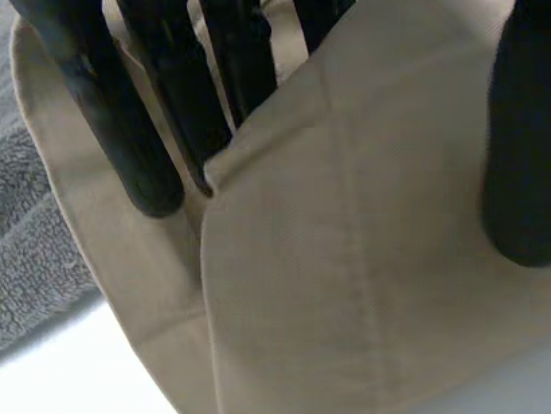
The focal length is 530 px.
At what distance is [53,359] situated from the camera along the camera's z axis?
0.21 m

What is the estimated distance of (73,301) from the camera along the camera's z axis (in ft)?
0.74

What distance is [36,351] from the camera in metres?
0.22

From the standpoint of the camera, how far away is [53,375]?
207mm

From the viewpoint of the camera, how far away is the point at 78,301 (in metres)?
0.22

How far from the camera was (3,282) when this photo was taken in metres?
0.23

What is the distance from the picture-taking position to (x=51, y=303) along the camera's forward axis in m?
0.22

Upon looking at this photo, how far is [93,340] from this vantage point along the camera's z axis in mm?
207
